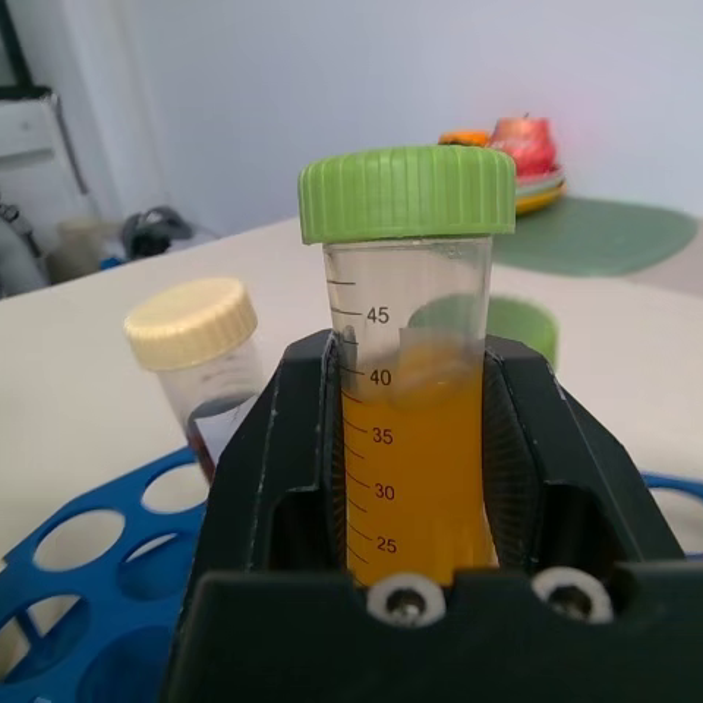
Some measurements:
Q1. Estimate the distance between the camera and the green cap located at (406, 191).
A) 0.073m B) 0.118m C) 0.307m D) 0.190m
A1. A

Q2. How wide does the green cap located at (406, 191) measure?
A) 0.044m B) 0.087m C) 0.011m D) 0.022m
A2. C

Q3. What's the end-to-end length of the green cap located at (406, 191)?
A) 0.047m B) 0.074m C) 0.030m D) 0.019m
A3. C

